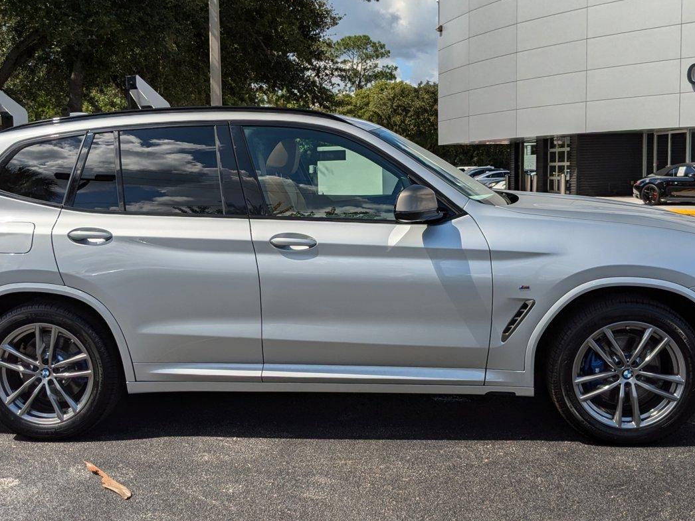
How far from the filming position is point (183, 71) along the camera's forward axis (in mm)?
23133

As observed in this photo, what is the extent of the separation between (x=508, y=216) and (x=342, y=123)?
1.00 meters

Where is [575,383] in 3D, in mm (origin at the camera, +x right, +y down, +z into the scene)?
(1139, 615, 4270)

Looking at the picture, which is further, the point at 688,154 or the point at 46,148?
the point at 688,154

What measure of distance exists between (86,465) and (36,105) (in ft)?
132

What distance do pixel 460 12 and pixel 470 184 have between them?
4187cm

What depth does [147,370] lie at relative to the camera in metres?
4.50

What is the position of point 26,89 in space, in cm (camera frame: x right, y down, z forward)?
(-1053, -563, 2808)

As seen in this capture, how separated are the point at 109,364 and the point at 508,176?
44362mm

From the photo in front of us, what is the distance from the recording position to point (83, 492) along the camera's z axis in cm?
388

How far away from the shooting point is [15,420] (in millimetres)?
4548

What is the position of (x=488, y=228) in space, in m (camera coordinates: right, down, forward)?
(0.71, -0.16, 4.28)

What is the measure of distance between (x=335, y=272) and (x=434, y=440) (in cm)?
105

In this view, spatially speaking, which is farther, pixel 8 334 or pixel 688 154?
pixel 688 154

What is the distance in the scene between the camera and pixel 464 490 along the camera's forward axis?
382cm

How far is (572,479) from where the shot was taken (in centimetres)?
391

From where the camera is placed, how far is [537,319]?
4259 mm

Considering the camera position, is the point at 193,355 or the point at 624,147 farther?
the point at 624,147

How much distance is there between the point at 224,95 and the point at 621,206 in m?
22.8

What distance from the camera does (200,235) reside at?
440 centimetres

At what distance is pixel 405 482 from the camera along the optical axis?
12.8 ft
